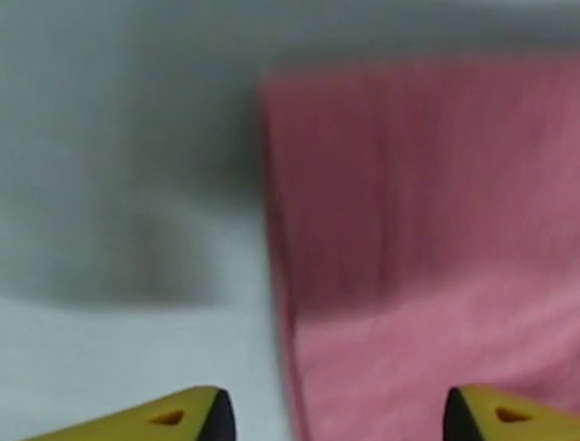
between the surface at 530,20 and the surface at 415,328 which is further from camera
The surface at 415,328.
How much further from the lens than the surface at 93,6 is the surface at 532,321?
Around 3.7 cm.
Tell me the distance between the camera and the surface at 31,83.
Around 8.8 cm.
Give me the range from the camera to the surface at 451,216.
Around 10.7 cm.
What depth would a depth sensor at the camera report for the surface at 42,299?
Around 10.6 cm.
